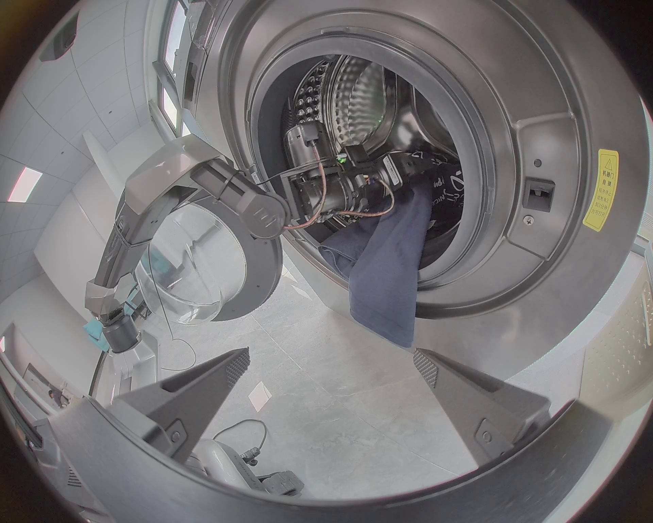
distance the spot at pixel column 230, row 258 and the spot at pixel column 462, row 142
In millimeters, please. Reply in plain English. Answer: Roughly 414 millimetres in a straight line.
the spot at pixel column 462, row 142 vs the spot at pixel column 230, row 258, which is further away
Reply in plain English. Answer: The spot at pixel column 230, row 258 is further away.
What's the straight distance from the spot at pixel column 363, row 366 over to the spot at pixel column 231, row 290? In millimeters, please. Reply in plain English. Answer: Best guess: 420 millimetres.
